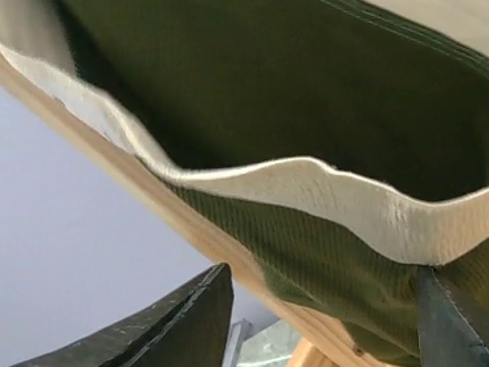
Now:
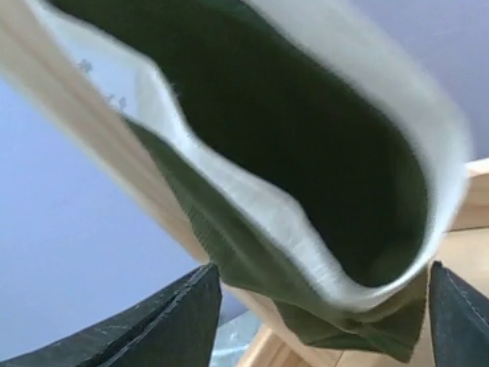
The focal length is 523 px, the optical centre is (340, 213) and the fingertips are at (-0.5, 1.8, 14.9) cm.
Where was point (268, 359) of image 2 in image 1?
out of view
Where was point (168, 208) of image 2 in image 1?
[197, 225]
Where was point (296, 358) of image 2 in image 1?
out of view
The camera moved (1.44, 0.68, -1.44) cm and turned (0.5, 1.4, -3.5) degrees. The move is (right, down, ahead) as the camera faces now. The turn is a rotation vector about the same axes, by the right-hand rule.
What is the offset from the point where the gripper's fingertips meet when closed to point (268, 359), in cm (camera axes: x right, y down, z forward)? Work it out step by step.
Same point in image 1: out of view, so can't triangulate
Estimated depth: about 34.3 cm
Right of the camera = (x - centre x) * depth / focal length = (268 - 340) * 34.3 / 523 = -4.7 cm
Down from the camera = (y - centre y) * depth / focal length = (359 - 213) * 34.3 / 523 = 9.6 cm
Offset = (right, down, depth) - fingertips = (-4.7, 9.6, 34.3) - (-0.5, 1.8, 14.9) = (-4.2, 7.8, 19.4) cm
Between the fingers? no
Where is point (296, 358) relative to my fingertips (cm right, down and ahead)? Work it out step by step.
Same point in image 1: out of view, so can't triangulate
Estimated depth: about 35.6 cm
Right of the camera = (x - centre x) * depth / focal length = (296 - 340) * 35.6 / 523 = -3.0 cm
Down from the camera = (y - centre y) * depth / focal length = (358 - 213) * 35.6 / 523 = 9.9 cm
Offset = (right, down, depth) - fingertips = (-3.0, 9.9, 35.6) - (-0.5, 1.8, 14.9) = (-2.5, 8.1, 20.7) cm
Between the fingers? no
